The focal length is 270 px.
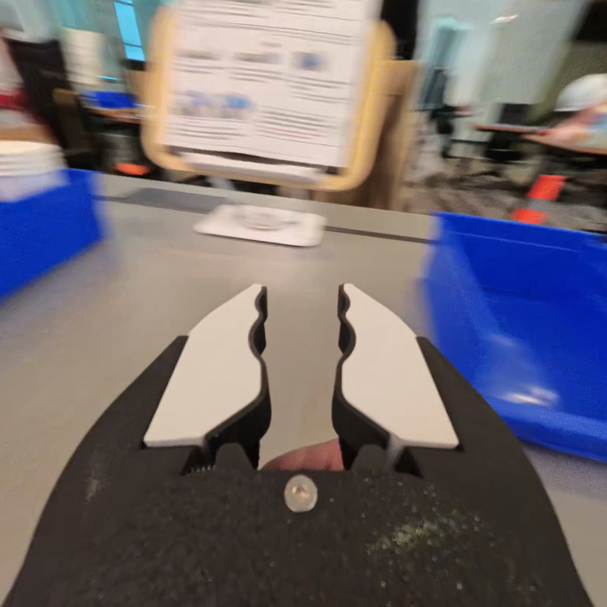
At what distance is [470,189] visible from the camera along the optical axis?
3.841 meters

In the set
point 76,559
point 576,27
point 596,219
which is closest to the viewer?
point 76,559

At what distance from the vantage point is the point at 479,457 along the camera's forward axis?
0.190ft

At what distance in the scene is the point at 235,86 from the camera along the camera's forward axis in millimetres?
403

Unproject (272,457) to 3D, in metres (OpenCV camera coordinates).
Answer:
(-0.024, 0.122, 0.210)

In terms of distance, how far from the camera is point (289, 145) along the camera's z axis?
40.7 centimetres

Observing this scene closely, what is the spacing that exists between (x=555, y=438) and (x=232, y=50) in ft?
1.929

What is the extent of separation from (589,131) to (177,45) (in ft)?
9.165

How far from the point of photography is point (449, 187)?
3.860 m

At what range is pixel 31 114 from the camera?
1.160 meters

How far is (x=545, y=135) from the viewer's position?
7.077 feet

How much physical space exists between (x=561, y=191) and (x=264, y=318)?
552.0cm

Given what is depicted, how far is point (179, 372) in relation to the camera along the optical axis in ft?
0.256

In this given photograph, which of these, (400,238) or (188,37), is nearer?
(188,37)

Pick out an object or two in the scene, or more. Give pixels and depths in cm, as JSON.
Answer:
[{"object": "bin", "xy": [35, 243], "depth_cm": 35.1}]

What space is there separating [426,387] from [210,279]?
1.213ft

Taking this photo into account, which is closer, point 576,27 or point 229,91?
point 229,91

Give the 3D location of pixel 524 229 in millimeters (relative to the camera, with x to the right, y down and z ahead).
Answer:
(308, -102, 374)
